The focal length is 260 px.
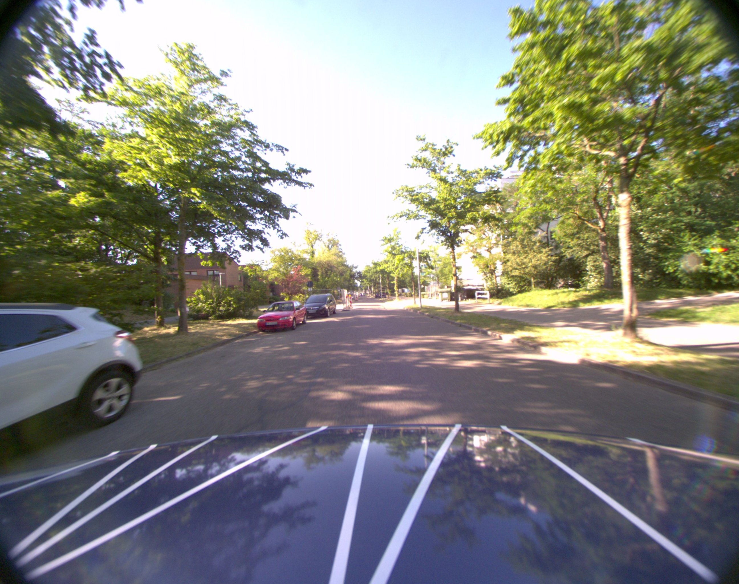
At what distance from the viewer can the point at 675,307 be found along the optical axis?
11.1 m

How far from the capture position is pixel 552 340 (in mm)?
7412

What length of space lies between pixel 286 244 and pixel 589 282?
39.4 metres

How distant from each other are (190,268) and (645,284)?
49.6 m

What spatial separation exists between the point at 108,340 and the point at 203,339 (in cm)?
691

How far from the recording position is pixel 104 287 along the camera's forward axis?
8.18 meters

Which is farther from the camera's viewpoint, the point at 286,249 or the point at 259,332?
the point at 286,249

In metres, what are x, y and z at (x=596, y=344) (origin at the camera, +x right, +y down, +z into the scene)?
(5.70, 1.25, 6.56)

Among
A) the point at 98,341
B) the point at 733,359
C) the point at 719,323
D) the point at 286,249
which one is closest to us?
the point at 98,341

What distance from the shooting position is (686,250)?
42.1ft

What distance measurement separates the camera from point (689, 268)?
42.5ft

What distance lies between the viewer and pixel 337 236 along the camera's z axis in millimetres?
48905

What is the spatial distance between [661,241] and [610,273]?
9.91ft

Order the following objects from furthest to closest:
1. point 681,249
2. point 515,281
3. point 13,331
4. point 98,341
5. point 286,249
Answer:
point 286,249 → point 515,281 → point 681,249 → point 98,341 → point 13,331

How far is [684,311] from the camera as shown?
9.85 m

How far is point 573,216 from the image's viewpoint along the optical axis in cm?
1902

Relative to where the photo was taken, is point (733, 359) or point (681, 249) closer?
point (733, 359)

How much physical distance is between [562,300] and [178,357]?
1970 centimetres

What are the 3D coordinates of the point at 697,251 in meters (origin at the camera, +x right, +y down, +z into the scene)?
(16.09, -2.12, 12.80)

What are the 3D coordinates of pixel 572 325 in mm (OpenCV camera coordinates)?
(7712, 1163, 9943)

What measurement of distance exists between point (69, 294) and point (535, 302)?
71.4ft

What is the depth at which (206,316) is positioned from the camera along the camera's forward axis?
17.1 m

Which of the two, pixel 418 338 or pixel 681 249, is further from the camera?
pixel 681 249
